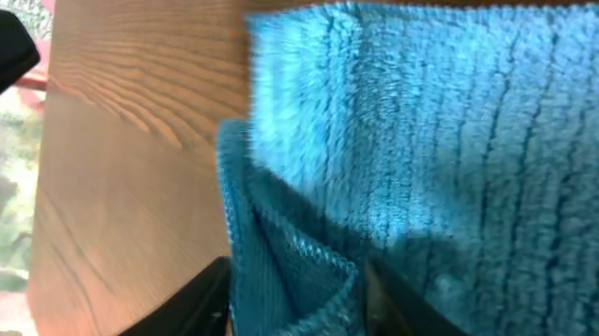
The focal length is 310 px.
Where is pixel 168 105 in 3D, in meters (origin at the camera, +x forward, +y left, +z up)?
(0.257, 0.110, 0.053)

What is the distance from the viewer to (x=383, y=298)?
0.077 m

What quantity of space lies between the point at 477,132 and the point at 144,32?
309mm

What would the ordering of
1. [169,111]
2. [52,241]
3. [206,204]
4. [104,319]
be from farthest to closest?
[52,241], [104,319], [169,111], [206,204]

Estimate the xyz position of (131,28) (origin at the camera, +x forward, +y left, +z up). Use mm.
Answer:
(312, 173, 144)

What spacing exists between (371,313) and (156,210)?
0.743 ft

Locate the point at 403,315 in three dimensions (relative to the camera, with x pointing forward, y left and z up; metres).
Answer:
(0.064, -0.022, -0.031)

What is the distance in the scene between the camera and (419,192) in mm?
111

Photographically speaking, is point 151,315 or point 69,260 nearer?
point 151,315

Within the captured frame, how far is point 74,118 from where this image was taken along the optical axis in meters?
0.433

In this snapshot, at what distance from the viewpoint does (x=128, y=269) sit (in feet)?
0.976

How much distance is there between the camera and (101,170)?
13.95 inches

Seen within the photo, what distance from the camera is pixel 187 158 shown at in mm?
234

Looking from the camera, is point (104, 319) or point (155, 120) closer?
point (155, 120)

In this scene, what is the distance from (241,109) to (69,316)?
43.6 centimetres

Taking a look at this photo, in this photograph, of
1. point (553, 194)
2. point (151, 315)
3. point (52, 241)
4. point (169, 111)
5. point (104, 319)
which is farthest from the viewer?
point (52, 241)

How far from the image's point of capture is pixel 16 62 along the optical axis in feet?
0.345

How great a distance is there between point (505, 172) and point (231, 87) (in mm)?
162

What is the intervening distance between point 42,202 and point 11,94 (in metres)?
0.366

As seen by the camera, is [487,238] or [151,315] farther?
[487,238]

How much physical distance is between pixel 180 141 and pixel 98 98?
0.210 metres

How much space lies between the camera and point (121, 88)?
326 mm

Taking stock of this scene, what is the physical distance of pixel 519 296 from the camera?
97 millimetres
